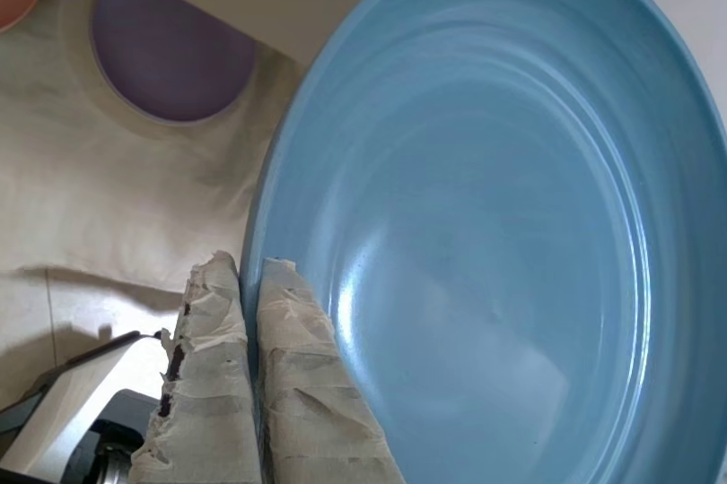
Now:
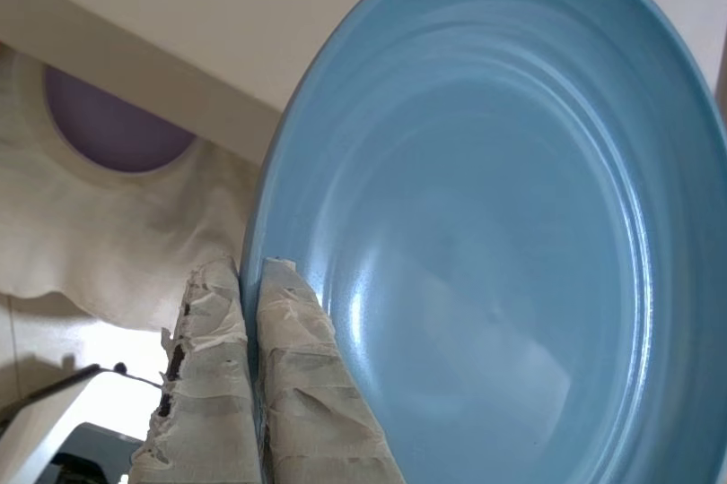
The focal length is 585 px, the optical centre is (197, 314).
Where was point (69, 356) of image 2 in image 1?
[106, 326]
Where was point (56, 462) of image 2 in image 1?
[96, 429]
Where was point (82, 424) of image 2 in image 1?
[121, 390]
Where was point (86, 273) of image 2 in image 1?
[127, 239]
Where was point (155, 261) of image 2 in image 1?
[201, 218]
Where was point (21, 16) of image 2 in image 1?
out of view
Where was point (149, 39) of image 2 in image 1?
out of view
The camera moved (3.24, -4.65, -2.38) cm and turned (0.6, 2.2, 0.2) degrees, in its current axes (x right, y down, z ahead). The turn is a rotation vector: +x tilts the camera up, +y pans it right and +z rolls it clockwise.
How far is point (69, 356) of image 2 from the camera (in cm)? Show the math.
Same point in image 1: (106, 326)
Lens distortion: small
Without the rotation = (106, 326) rotated by (-0.6, -2.2, -0.2) degrees = (83, 333)
Parallax in y = 333 - 356 = -23 px
Pixels from centre = 333 - 314 = 19 px
Depth = (focal length · move down - pixels from centre · move ahead) / parallax = (585 · (-4.65) - 19 · (-2.38)) / (-23) = (-2720.25 - (-45.22)) / (-23) = -2675.03 / (-23) = 116.3 cm
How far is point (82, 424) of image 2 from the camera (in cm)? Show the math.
Same point in image 1: (121, 390)
Lens distortion: small
Without the rotation = (121, 390) rotated by (-0.6, -2.2, -0.2) degrees = (98, 397)
Parallax in y = 397 - 424 = -27 px
Pixels from centre = 397 - 314 = 83 px
Depth = (focal length · move down - pixels from centre · move ahead) / parallax = (585 · (-4.65) - 83 · (-2.38)) / (-27) = (-2720.25 - (-197.54)) / (-27) = -2522.71 / (-27) = 93.4 cm
